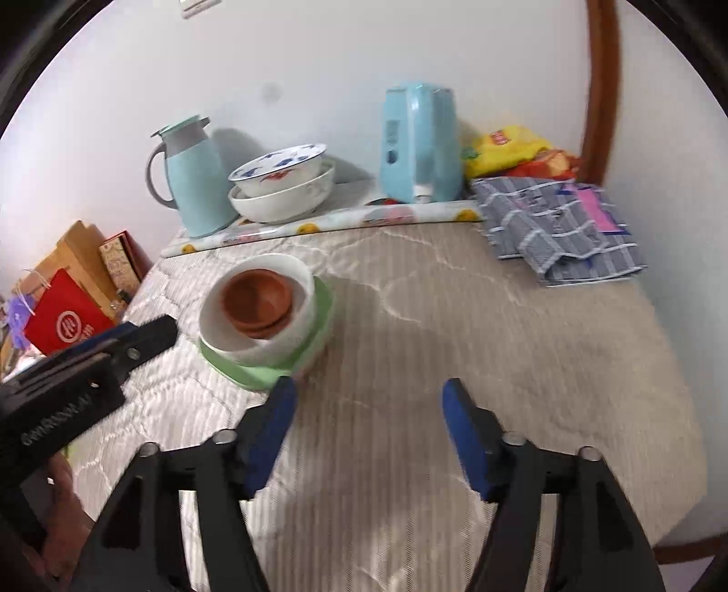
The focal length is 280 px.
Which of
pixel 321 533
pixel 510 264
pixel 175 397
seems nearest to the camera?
pixel 321 533

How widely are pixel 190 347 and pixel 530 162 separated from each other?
0.608 meters

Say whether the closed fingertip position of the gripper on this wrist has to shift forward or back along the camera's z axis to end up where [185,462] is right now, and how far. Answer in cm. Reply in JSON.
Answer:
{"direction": "back", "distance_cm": 6.8}

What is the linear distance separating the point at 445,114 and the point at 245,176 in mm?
368

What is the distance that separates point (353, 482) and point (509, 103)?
2.193ft

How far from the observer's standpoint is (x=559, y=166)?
1.117 feet

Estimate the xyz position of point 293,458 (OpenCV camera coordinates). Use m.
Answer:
(-0.068, 0.130, 0.218)

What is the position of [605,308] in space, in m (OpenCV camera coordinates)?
(0.314, -0.003, 0.277)

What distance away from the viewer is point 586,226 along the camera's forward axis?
0.318 m

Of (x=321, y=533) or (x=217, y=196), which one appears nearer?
(x=321, y=533)

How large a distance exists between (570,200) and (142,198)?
95.3 centimetres

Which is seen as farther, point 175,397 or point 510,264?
point 510,264

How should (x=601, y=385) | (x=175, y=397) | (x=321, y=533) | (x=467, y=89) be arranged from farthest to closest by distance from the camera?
(x=467, y=89), (x=175, y=397), (x=601, y=385), (x=321, y=533)

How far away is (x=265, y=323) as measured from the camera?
0.244 m

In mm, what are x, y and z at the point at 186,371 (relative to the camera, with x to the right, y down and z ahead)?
(-226, 74, 286)

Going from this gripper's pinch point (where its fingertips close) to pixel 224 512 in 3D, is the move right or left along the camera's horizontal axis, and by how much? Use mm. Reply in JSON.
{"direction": "left", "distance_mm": 35}

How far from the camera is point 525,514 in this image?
0.151ft

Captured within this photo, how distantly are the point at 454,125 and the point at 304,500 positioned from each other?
515 mm

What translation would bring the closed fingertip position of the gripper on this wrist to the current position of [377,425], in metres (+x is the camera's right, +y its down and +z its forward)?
(0.006, 0.064, 0.104)

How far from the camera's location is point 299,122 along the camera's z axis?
45.0 centimetres

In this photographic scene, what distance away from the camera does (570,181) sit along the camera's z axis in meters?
0.336

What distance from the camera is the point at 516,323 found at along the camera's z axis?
11.14 inches

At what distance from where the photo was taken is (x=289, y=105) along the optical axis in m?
0.422

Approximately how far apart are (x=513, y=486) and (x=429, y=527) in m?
0.169

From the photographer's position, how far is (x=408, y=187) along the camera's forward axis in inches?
16.27

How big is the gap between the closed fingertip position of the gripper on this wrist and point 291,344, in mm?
127

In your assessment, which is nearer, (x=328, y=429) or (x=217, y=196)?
(x=328, y=429)
